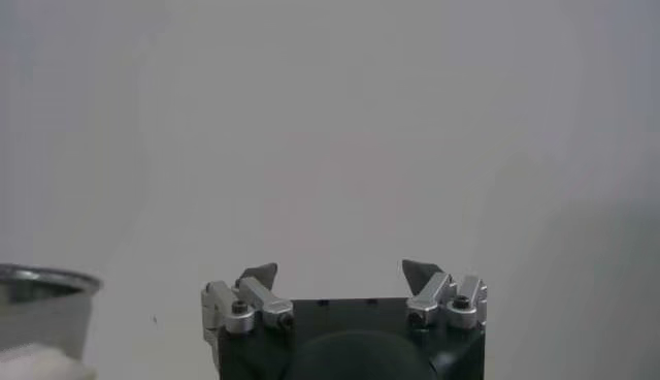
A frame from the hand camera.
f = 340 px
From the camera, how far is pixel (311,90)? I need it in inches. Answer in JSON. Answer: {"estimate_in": 22.6}
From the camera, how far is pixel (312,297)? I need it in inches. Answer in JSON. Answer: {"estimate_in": 20.6}
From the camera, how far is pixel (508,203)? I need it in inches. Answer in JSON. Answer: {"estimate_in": 20.7}
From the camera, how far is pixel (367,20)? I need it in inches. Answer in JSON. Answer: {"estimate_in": 23.3}
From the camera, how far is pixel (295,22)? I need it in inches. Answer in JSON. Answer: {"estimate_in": 23.7}
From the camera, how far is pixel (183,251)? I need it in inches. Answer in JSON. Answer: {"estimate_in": 21.6}
